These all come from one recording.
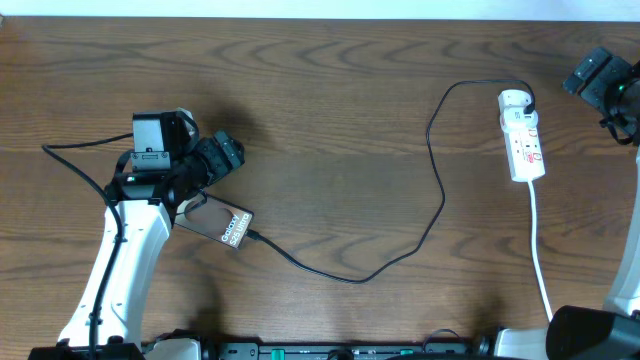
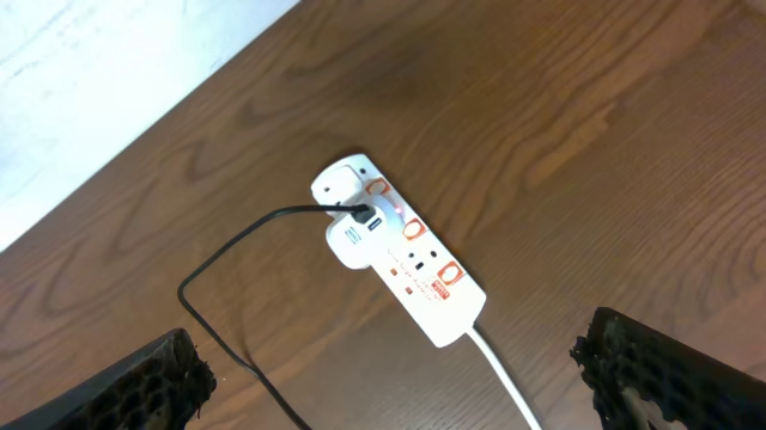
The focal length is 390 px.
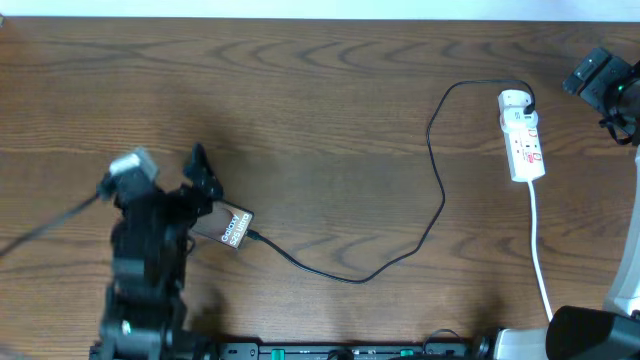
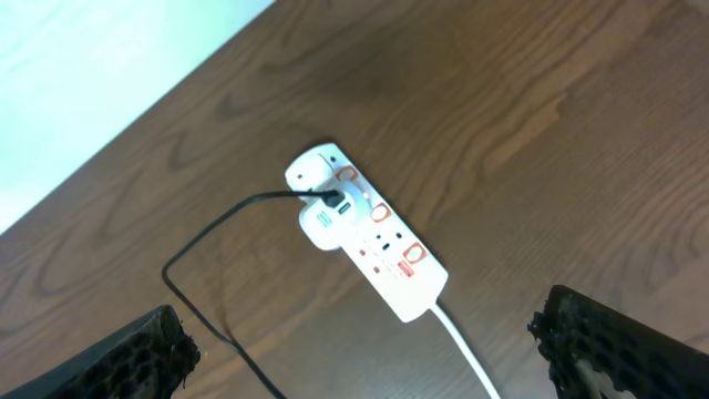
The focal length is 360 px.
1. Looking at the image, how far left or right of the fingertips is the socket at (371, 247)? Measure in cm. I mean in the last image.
right: 1.9 cm
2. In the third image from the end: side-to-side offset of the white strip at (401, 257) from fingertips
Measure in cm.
right: 1.9 cm
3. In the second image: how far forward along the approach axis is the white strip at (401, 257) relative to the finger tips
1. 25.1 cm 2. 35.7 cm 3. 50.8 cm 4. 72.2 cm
1. 25.1 cm
